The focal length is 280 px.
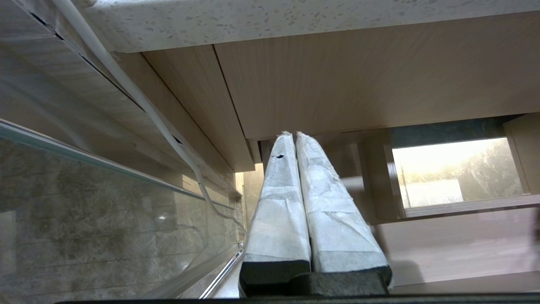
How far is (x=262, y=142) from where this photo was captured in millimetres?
579

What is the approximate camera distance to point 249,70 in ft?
0.83

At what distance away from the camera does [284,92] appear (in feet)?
1.00

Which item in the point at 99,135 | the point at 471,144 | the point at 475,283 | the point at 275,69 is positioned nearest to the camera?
the point at 99,135

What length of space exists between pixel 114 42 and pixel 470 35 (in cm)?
27.8

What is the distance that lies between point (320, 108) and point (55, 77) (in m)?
0.28

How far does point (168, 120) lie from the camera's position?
0.26 metres

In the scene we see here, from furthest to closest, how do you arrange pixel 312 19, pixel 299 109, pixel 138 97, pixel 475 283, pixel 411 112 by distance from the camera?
pixel 475 283, pixel 411 112, pixel 299 109, pixel 138 97, pixel 312 19

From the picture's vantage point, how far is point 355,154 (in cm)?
69.3

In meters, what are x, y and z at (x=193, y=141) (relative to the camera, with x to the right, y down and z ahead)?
(-0.098, -0.019, 0.351)

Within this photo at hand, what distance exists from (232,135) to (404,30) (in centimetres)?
28.6

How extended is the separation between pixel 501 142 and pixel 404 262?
42.1 cm

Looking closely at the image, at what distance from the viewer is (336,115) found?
0.40 meters

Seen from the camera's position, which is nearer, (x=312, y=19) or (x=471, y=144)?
(x=312, y=19)

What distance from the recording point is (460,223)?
66.3 centimetres

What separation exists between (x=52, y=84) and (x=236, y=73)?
0.14 m

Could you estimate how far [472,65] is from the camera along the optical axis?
291 mm

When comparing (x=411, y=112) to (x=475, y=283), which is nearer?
(x=411, y=112)

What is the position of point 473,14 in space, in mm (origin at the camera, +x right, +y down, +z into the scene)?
(132, -92, 176)

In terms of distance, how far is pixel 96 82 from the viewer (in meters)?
0.18

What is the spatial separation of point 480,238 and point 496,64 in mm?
535

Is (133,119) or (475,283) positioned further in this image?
(475,283)

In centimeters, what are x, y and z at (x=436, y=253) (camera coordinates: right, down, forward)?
(39.6, 23.1, 64.7)
